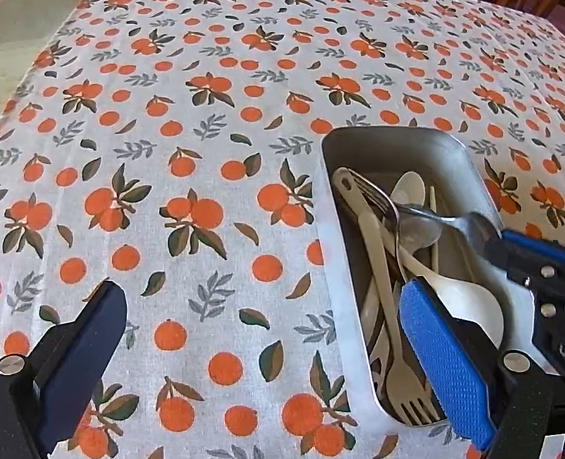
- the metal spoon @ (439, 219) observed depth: 10.9 inches
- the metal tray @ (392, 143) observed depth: 11.6 inches
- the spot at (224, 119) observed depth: 13.8 inches
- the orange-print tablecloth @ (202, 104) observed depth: 14.2 inches
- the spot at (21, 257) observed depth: 9.8 inches
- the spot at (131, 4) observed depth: 19.2 inches
